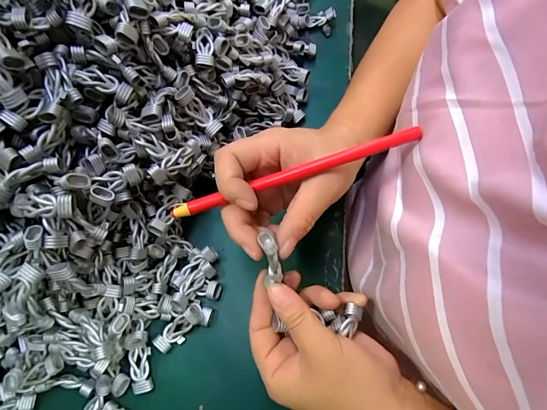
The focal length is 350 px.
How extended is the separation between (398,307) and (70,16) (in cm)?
28.5

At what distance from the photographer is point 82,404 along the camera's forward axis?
0.28 m

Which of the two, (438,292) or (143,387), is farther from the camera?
(143,387)

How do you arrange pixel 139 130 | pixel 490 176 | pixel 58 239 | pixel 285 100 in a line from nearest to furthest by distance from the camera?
pixel 490 176 → pixel 58 239 → pixel 139 130 → pixel 285 100

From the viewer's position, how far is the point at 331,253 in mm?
314

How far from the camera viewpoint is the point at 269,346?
23.4cm

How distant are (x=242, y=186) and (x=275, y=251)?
46 millimetres

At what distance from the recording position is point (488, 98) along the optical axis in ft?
0.63

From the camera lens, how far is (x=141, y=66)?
0.27 m

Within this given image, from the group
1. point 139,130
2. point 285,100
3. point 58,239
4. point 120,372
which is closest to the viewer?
point 58,239

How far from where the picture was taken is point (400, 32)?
0.980 feet

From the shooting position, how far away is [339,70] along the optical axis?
0.38m

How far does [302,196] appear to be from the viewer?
22.9 centimetres

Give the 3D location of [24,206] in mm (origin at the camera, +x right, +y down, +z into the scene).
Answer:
(-159, 1, 221)

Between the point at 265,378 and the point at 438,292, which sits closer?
the point at 438,292

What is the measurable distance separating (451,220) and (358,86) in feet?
0.48

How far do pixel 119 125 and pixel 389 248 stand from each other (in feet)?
0.69

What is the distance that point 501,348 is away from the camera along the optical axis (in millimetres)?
150

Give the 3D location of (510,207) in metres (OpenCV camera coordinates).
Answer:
(0.121, 0.001, 0.176)

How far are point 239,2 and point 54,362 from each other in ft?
1.12

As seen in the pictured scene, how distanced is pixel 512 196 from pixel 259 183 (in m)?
0.14

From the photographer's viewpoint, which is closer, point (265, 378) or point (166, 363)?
point (265, 378)

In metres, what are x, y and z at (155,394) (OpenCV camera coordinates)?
(-0.094, 0.151, 0.274)
